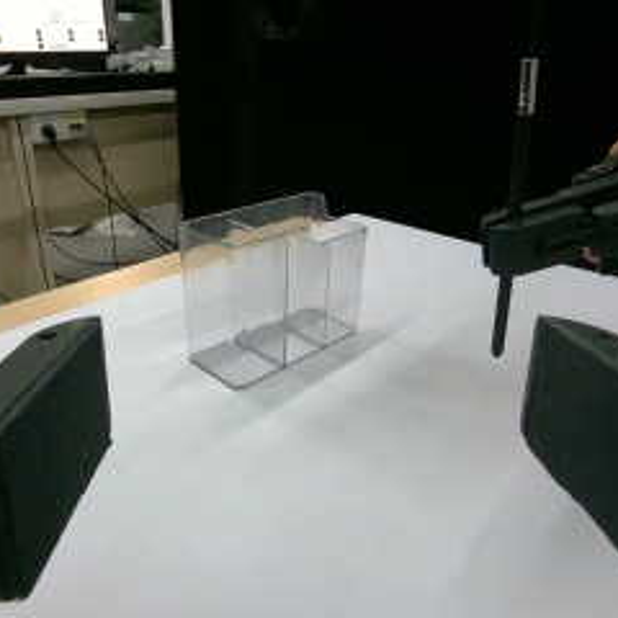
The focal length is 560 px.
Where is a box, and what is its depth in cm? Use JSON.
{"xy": [271, 253], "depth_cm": 34.9}
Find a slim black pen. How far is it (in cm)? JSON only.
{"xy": [529, 68], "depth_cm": 21.6}
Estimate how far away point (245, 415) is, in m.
0.35
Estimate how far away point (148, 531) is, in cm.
26.6
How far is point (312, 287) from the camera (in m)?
0.39
